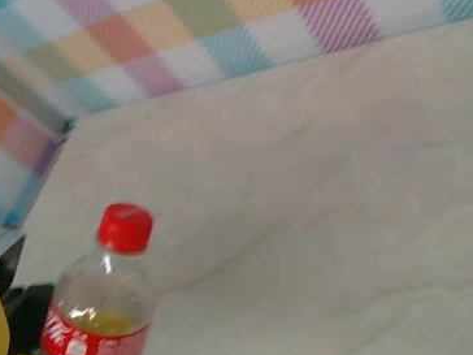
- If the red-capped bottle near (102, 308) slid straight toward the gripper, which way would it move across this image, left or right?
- right
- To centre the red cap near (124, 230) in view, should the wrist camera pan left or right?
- left
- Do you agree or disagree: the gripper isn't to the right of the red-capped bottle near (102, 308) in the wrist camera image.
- disagree
